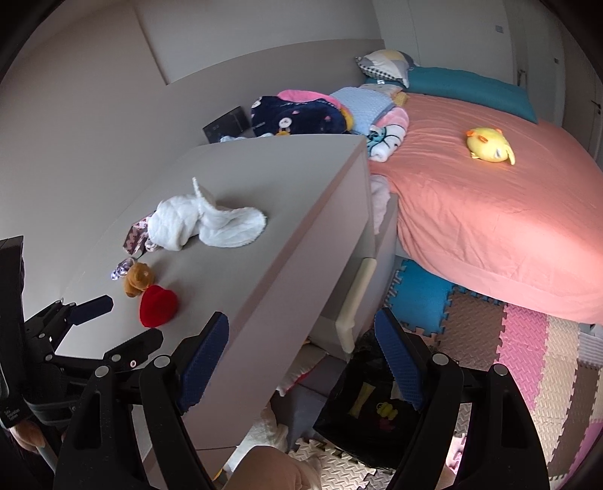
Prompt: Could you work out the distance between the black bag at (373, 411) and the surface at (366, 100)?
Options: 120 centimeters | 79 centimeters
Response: 120 centimeters

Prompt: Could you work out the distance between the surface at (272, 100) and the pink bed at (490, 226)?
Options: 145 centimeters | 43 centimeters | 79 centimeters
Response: 79 centimeters

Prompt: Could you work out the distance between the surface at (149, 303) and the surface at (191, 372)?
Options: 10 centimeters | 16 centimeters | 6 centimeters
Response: 16 centimeters

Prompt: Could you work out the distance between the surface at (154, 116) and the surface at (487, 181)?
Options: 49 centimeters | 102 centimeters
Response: 102 centimeters

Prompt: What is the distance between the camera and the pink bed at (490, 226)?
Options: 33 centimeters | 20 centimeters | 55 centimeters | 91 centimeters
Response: 55 centimeters

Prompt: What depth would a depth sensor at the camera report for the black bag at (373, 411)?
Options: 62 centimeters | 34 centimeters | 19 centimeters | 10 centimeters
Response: 62 centimeters

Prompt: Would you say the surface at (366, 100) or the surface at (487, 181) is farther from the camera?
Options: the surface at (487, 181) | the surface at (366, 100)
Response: the surface at (366, 100)

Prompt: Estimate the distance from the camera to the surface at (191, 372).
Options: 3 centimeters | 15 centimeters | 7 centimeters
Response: 7 centimeters

